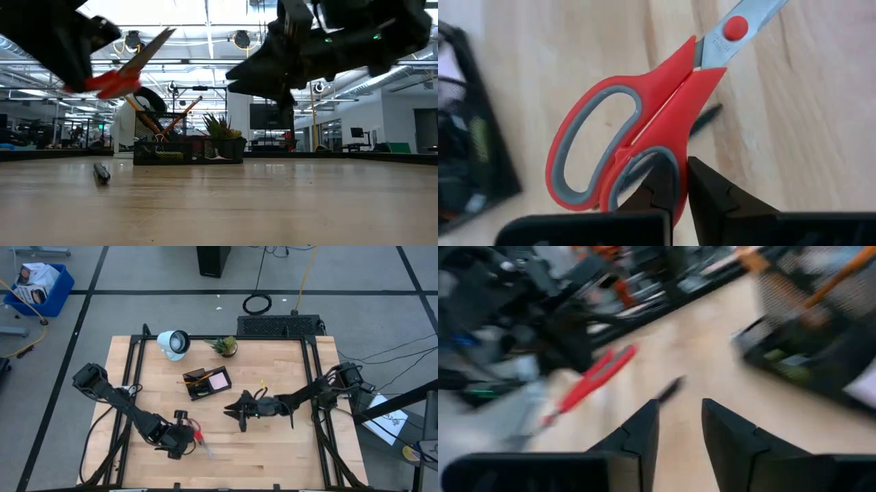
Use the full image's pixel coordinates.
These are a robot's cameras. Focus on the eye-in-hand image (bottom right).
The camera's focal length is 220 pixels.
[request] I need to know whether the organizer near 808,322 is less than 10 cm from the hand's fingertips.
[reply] No
